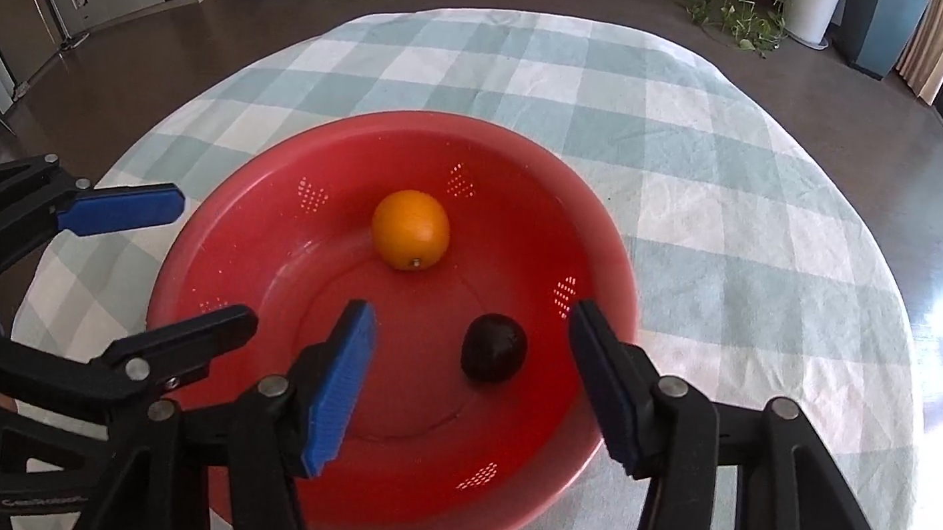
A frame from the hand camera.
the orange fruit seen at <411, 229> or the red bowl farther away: orange fruit
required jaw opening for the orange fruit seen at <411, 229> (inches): 1.5
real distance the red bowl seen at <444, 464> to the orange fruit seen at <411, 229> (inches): 4.1
